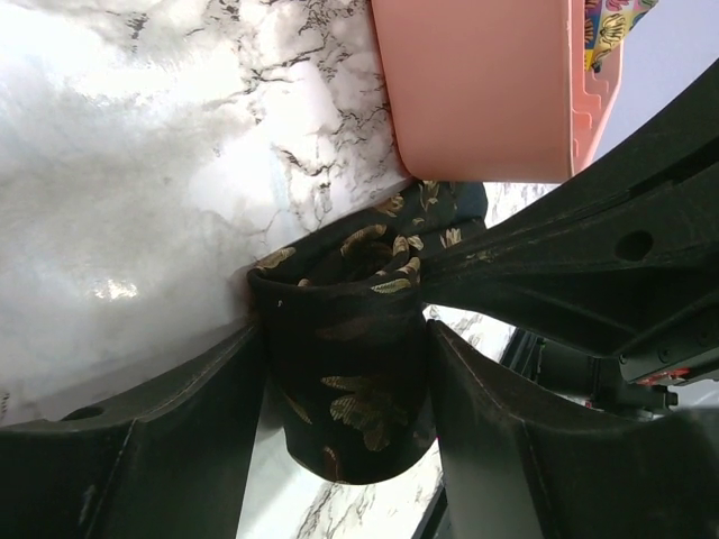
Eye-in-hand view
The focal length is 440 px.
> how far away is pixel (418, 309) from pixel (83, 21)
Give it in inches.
about 4.4 in
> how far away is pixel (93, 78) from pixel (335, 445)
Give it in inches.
about 4.6 in
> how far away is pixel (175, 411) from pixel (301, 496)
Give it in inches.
about 4.8 in
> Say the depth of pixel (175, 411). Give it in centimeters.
about 7.7 cm
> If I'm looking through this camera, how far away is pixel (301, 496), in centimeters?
about 18.0 cm
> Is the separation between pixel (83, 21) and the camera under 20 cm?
yep
